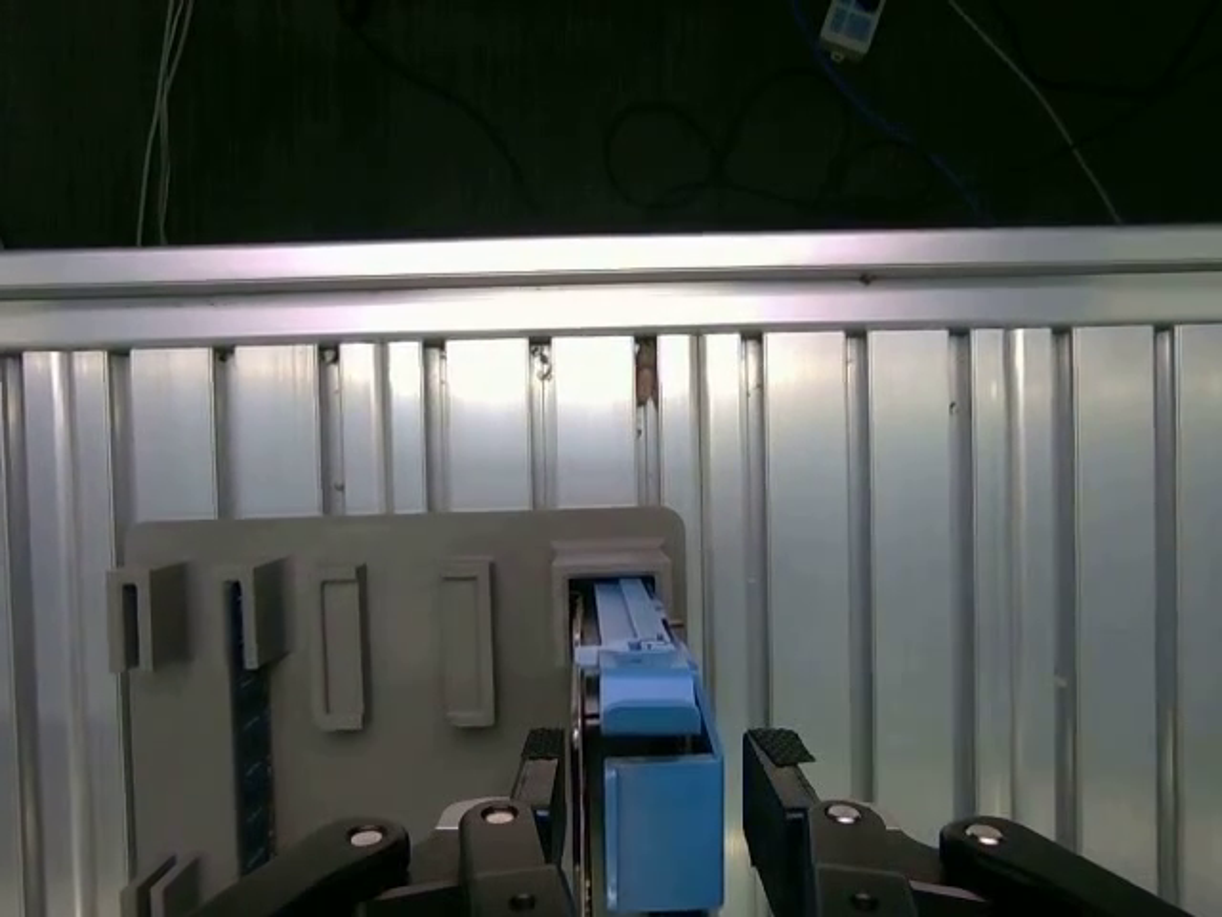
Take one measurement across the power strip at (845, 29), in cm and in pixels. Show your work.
Physical size ≈ 7.8 cm
Opposite edges: (821, 29), (875, 29)
Apparent size = 875 − 821 = 54 px
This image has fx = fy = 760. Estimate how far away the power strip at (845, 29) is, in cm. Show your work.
Distance from the camera = focal length × physical size ÷ apparent size = 760 × 7.8 ÷ 54 = 109.8 cm
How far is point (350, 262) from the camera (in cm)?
28.3
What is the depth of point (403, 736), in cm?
27.8
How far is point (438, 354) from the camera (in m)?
0.289
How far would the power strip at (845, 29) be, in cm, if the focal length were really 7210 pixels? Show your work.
Distance from the camera = focal length × physical size ÷ apparent size = 7210 × 7.8 ÷ 54 = 1041.4 cm
